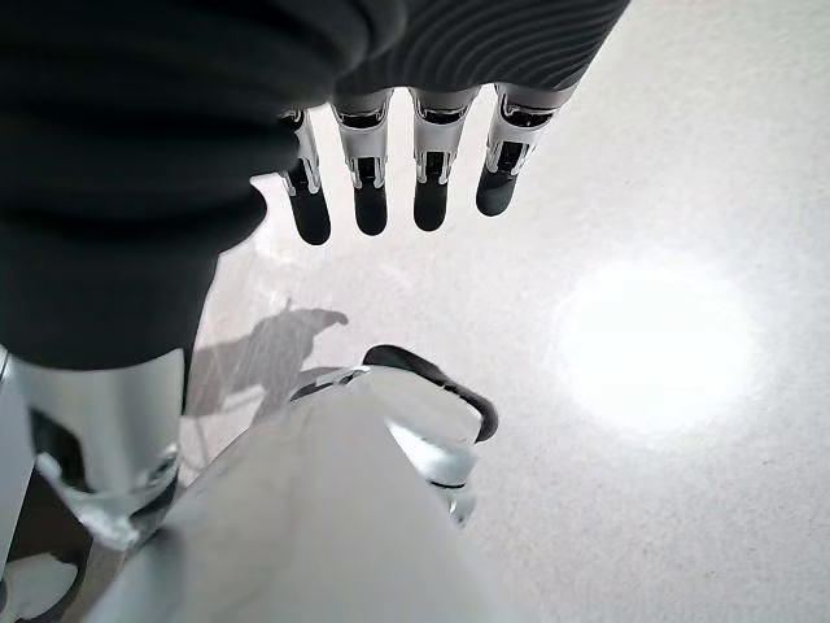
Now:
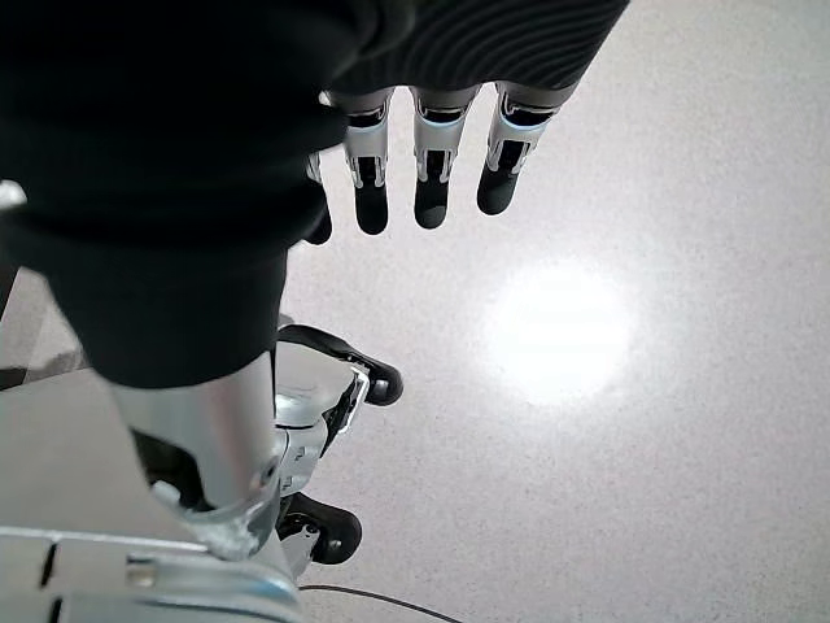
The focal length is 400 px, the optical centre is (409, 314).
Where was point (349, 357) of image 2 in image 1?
[443, 386]
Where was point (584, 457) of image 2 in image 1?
[717, 517]
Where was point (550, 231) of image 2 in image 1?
[673, 249]
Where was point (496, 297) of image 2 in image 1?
[606, 325]
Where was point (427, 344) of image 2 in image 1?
[525, 376]
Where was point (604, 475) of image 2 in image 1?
[744, 541]
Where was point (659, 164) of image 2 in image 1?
[814, 167]
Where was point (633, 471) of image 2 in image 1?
[781, 538]
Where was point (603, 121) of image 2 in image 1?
[740, 119]
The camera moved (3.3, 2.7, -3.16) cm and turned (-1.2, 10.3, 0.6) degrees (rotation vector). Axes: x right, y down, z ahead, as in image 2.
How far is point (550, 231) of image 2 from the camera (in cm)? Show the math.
Same point in image 1: (673, 249)
Lens distortion: small
Without the rotation = (673, 249) rotated by (1.2, -10.3, -0.6) degrees = (580, 245)
Disparity in x = 580 - 550 = 30 px
Pixels from centre = 580 - 409 = 171 px
Depth = (focal length * move right - pixels from centre * move ahead) / disparity = (400 * 3.3 - 171 * (-3.16)) / 30 = (1320 - (-540.36)) / 30 = 1860.36 / 30 = 62.0 cm
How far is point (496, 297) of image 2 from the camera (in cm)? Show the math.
Same point in image 1: (606, 325)
Lens distortion: small
Without the rotation = (606, 325) rotated by (1.2, -10.3, -0.6) degrees = (523, 315)
Disparity in x = 523 - 496 = 27 px
Pixels from centre = 523 - 409 = 114 px
Depth = (focal length * move right - pixels from centre * move ahead) / disparity = (400 * 3.3 - 114 * (-3.16)) / 27 = (1320 - (-360.24)) / 27 = 1680.24 / 27 = 62.2 cm
